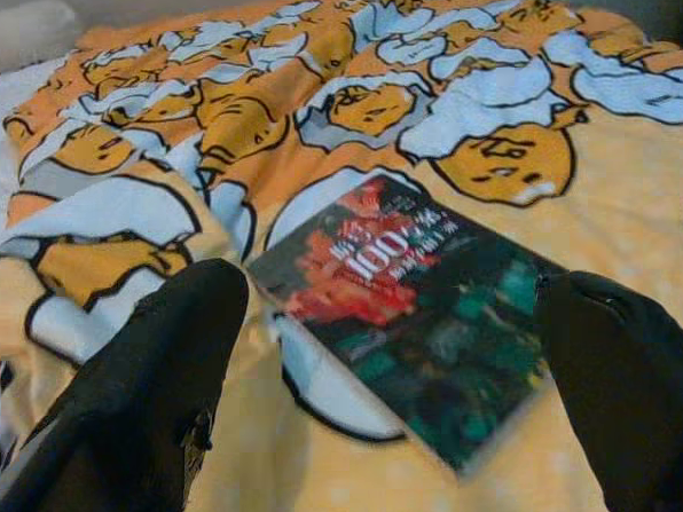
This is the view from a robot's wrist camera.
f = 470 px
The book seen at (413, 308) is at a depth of 0.287 meters.
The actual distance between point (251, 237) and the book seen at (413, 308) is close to 0.155 meters.
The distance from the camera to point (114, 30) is 1.011 meters.
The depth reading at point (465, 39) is 0.649 meters.
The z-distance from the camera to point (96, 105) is 0.671 meters.
